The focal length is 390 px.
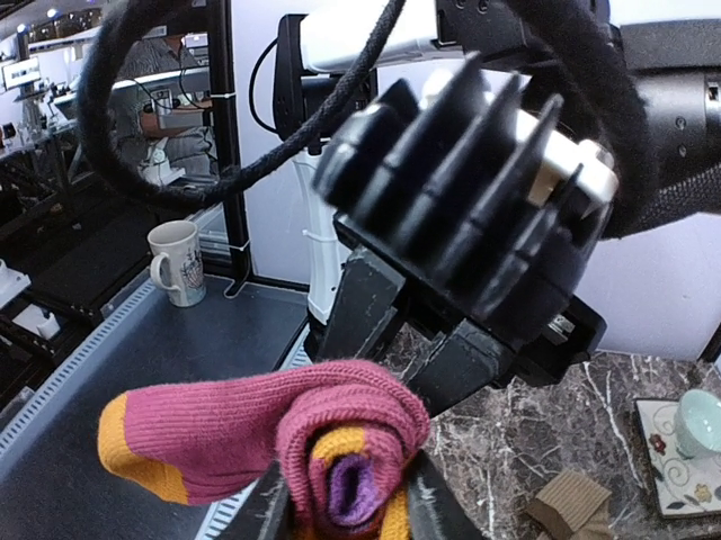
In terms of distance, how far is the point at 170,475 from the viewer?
0.123 metres

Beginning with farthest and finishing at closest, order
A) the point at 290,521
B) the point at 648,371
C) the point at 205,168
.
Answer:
the point at 205,168 → the point at 648,371 → the point at 290,521

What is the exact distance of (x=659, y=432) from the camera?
415 mm

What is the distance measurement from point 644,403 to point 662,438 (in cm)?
6.8

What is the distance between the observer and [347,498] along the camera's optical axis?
0.070 metres

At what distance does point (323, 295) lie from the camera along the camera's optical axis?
42.5cm

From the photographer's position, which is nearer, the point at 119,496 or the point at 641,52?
the point at 641,52

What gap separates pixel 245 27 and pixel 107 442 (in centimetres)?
59.4

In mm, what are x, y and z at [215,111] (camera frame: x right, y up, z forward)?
(-219, 259, 570)

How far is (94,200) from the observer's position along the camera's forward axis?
311.7 centimetres

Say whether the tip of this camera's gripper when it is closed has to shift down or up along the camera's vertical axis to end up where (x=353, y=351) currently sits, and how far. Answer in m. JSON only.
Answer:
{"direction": "up", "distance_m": 0.027}

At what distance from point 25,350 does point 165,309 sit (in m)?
0.304

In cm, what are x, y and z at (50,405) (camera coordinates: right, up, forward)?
(-46.8, -21.1, 45.2)

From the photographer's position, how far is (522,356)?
116mm

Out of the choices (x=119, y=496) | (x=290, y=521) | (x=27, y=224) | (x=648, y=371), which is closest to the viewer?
(x=290, y=521)

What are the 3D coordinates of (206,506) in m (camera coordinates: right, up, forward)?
(-0.165, -0.272, 0.367)

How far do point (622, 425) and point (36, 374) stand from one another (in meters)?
0.953

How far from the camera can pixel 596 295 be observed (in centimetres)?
58.3

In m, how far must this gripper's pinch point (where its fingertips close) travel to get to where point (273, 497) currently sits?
0.030

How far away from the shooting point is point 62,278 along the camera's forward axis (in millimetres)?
2074

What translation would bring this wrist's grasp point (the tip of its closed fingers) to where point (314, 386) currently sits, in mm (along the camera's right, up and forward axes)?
(-9, 22, 3)

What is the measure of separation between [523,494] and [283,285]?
1.805 ft

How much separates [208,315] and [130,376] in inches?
7.23

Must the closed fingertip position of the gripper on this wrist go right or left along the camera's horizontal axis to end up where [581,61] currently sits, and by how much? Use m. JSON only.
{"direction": "right", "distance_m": 0.024}

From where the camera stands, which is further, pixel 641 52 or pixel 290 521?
pixel 641 52

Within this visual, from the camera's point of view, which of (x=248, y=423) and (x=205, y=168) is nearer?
(x=248, y=423)

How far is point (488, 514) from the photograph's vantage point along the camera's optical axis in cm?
36.7
